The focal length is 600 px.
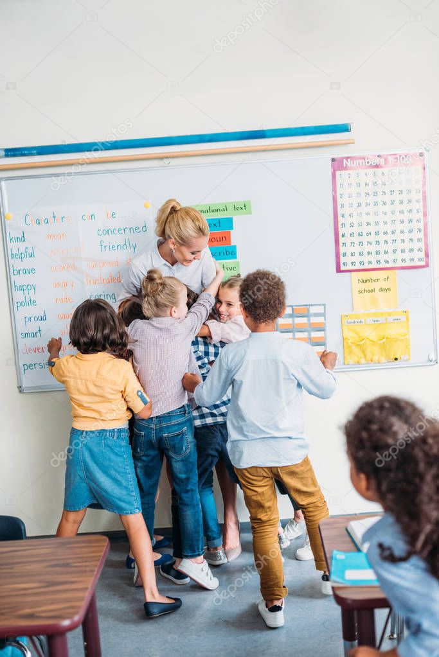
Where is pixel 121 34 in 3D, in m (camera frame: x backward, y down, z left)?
(-2.97, -1.46, 0.49)

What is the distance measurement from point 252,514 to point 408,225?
1.67 m

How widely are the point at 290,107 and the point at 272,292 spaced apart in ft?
4.15

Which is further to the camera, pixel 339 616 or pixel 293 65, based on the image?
pixel 293 65

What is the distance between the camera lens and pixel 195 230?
104 inches

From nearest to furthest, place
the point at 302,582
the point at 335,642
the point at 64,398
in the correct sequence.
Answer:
the point at 335,642, the point at 302,582, the point at 64,398

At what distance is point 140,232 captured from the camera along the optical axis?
305 centimetres

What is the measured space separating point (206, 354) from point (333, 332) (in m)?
0.71

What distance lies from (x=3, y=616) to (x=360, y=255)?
93.1 inches

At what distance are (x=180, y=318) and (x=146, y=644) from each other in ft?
4.18

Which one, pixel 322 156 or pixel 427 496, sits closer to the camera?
pixel 427 496

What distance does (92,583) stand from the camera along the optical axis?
1.37 m

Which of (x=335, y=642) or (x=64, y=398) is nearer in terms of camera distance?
(x=335, y=642)

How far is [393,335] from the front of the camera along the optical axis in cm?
308

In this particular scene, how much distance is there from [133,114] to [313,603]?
2419 mm

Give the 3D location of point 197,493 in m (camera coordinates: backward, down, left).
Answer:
(-2.60, 0.72, 0.10)

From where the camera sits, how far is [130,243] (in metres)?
3.05

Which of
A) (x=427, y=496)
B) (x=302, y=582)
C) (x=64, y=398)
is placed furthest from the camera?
(x=64, y=398)

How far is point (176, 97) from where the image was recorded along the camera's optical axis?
118 inches

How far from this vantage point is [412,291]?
308cm

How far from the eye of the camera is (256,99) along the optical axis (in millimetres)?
2998

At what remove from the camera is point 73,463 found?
92.9 inches

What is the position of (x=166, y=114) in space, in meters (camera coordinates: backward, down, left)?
(-3.00, -1.08, 0.26)
